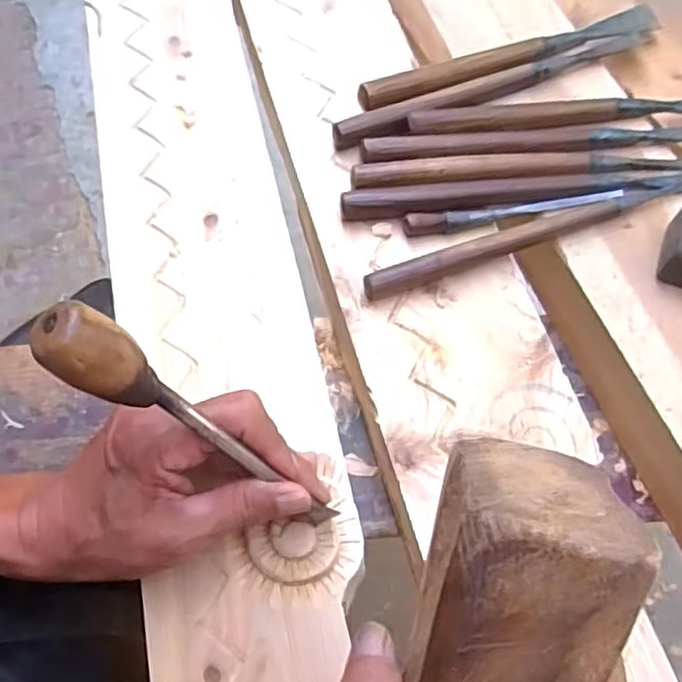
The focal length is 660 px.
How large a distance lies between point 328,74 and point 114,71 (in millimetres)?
166

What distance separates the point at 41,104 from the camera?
1336mm

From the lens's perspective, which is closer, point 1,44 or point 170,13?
point 170,13

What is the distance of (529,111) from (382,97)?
0.103 metres

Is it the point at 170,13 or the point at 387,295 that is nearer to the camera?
the point at 387,295

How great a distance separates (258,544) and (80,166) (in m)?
1.056

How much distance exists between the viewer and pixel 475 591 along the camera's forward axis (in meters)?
0.155

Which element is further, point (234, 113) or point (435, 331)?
point (234, 113)

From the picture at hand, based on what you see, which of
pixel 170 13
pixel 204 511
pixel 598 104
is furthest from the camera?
pixel 170 13

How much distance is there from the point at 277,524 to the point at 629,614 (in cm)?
23.1

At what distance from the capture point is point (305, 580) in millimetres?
345

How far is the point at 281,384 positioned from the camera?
41.8cm

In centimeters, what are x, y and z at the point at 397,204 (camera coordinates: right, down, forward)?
(3.6, -8.8, 44.4)

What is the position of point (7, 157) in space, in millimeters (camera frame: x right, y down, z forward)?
(-620, -339, 1227)

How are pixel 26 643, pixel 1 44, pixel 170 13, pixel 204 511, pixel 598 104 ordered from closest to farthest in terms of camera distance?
pixel 204 511, pixel 26 643, pixel 598 104, pixel 170 13, pixel 1 44

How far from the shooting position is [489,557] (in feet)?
0.501

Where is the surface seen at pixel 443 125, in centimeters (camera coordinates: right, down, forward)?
(7.0, -14.7, 47.2)

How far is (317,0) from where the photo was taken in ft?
1.813

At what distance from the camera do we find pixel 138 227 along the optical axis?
448 mm

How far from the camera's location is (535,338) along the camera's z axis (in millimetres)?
420

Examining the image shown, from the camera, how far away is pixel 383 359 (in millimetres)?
409

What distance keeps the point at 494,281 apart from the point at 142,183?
9.86 inches

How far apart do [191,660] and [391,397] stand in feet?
0.598
